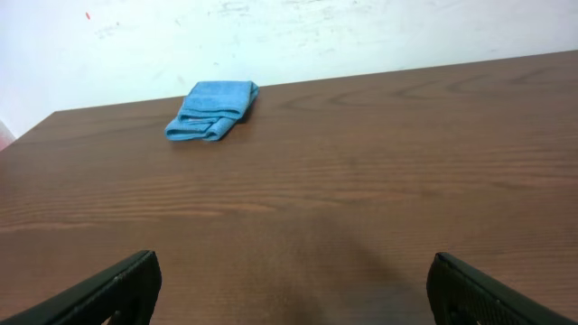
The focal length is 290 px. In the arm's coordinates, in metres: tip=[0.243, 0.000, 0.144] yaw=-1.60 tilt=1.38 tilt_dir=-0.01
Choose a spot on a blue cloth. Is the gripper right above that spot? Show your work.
Blue cloth: pixel (218, 100)
Where the gripper would land: below the picture
Error right in the picture ~ -0.136 m
Error up in the picture ~ 0.399 m
Picture right, in the arm's axes = (cos(yaw), sin(yaw)) = (cos(-1.60), sin(-1.60)) = (-0.029, -1.000)
Picture up, in the arm's axes = (-sin(yaw), cos(yaw)) = (1.000, -0.029)
Move = error right * picture right + error up * picture up = -0.136 * (-0.029, -1.000) + 0.399 * (1.000, -0.029) = (0.403, 0.124) m
Goal = tip + move = (0.243, 0.000) + (0.403, 0.124) = (0.646, 0.124) m
Distance to move = sqrt(0.403**2 + 0.124**2) = 0.422 m
Lined up (within 0.02 m)? 0.422 >= 0.02, so no
